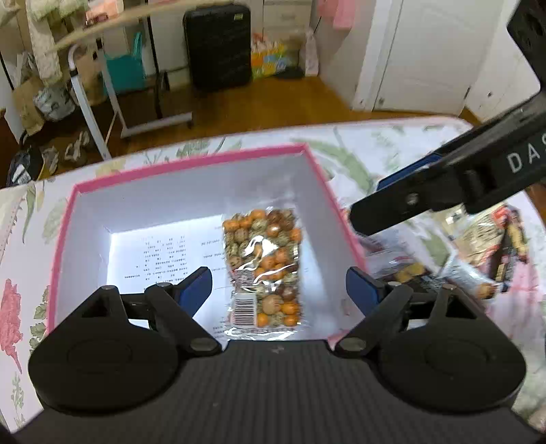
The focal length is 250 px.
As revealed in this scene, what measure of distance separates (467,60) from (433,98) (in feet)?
1.321

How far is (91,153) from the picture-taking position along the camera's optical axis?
104.2 cm

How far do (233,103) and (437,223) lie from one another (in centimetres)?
124.7

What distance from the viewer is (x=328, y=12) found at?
3.532 ft

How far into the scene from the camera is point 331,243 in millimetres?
255

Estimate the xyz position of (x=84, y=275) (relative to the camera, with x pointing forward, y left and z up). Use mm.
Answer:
(225, 220, -74)

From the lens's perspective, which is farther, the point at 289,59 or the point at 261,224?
the point at 289,59

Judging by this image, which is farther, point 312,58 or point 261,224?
point 312,58

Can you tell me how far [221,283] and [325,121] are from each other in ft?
3.795

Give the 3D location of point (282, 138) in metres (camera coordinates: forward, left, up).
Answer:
(0.459, -0.011, 0.133)

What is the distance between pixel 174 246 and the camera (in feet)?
1.036

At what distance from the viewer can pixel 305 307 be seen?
0.906 ft

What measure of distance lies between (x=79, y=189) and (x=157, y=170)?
10.7 centimetres

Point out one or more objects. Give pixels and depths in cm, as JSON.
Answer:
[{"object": "black suitcase", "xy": [218, 43], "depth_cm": 114.8}, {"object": "pink box", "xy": [191, 164], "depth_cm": 26.8}]

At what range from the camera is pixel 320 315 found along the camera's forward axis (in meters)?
0.270

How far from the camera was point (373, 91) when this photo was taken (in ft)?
4.108

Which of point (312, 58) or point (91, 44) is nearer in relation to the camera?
point (91, 44)

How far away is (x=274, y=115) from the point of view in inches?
49.68
